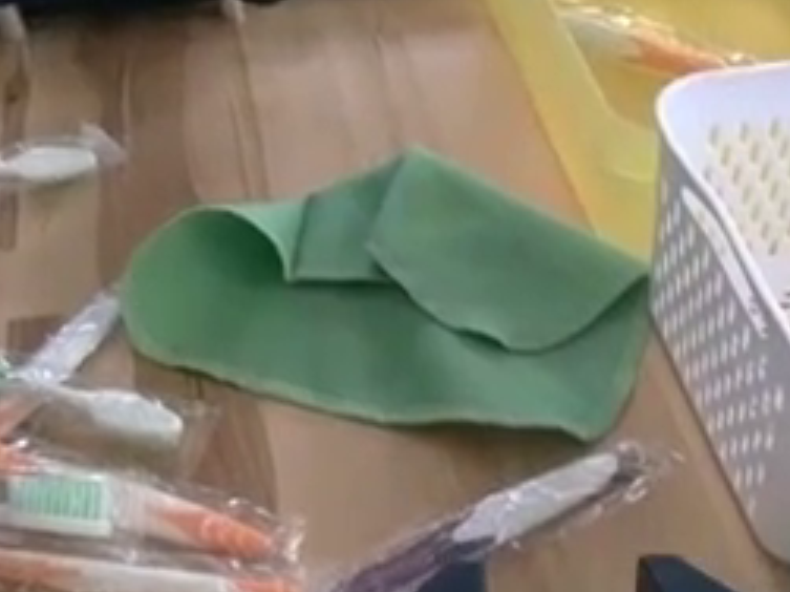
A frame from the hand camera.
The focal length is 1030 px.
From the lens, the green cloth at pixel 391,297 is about thirty-seven centimetres away.
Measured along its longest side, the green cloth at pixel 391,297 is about seventeen centimetres.
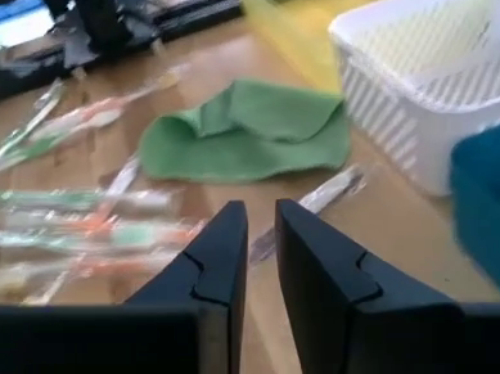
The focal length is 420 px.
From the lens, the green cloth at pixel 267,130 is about thirty-six centimetres away.
